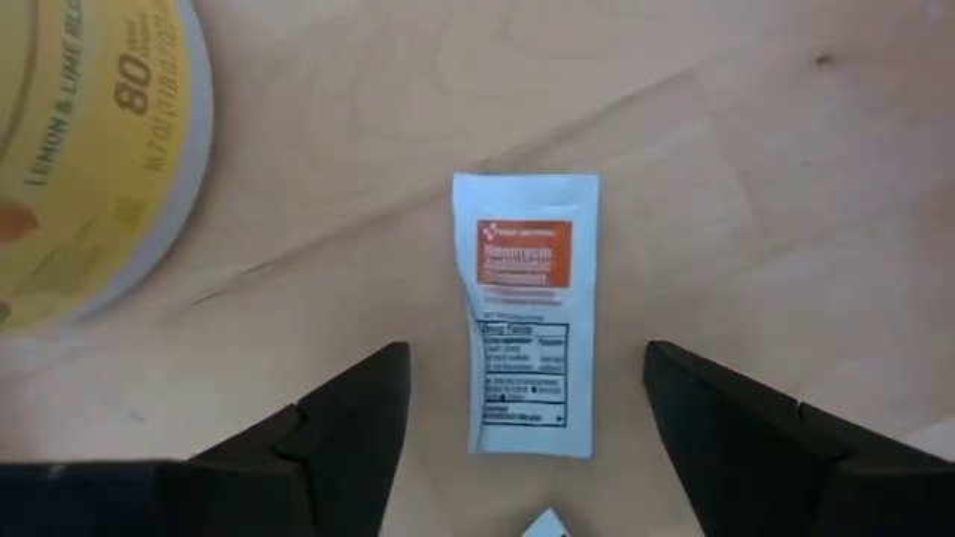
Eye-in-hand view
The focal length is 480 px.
In the wrist camera image, the vertical offset of the yellow-labelled canister located at [90, 149] from the gripper's pointing line is 5 centimetres up.
Relative to the end effector, the yellow-labelled canister located at [90, 149] falls on the left.
